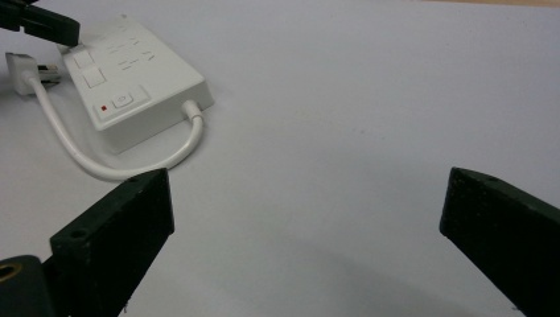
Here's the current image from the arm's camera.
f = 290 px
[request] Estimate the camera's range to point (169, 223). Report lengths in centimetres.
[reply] 9.2 centimetres.
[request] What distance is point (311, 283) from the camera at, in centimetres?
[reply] 13.5 centimetres.
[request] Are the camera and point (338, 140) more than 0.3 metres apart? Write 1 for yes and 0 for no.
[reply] 0
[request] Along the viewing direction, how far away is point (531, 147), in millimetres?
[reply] 171 millimetres.
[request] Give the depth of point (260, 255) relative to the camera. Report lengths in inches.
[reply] 5.8 inches.
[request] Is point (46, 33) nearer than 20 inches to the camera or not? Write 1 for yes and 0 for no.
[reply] 1
